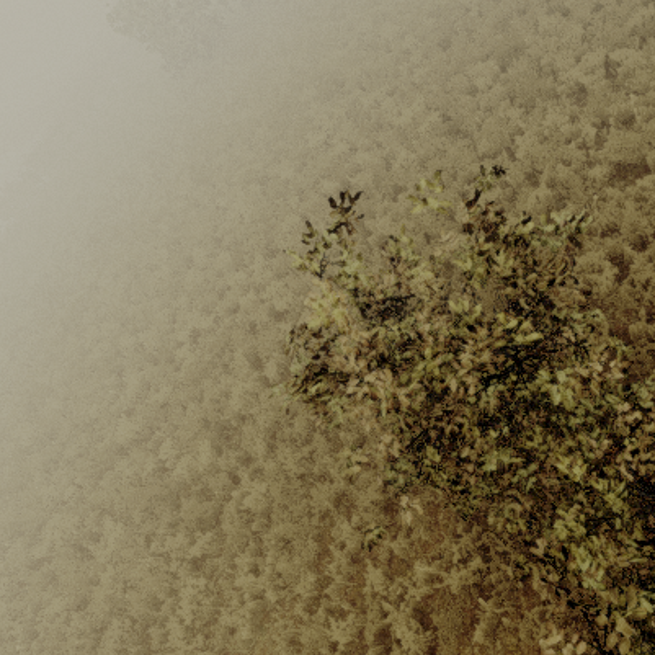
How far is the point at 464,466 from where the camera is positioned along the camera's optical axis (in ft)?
14.3

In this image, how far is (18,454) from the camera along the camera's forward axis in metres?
14.7

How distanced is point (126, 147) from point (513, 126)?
21181 millimetres

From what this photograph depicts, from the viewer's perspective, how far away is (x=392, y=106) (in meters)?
13.4

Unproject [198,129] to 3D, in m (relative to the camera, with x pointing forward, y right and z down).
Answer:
(20.85, -5.29, -8.19)

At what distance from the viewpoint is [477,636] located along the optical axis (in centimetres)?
631

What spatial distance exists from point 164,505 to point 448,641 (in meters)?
6.06

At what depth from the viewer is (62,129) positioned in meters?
33.4

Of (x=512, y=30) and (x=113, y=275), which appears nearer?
(x=512, y=30)

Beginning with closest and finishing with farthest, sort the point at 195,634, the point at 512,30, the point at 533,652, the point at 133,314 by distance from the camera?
the point at 533,652, the point at 195,634, the point at 512,30, the point at 133,314

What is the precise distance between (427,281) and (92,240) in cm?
1984

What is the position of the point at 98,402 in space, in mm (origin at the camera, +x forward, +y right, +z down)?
(13910, -5743, 1777)

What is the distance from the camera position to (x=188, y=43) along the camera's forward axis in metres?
24.9

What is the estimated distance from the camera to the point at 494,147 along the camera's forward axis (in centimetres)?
1035

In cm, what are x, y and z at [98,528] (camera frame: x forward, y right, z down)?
(1159, -463, 398)

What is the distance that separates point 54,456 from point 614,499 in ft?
44.5

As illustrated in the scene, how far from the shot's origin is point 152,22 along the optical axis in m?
24.4

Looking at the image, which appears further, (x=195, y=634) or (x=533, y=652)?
(x=195, y=634)

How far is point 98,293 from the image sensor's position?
18001 millimetres

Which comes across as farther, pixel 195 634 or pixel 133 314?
pixel 133 314

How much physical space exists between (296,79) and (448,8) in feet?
19.4

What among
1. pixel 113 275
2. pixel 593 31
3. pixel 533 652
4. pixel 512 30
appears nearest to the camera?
pixel 533 652

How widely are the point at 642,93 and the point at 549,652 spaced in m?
9.64
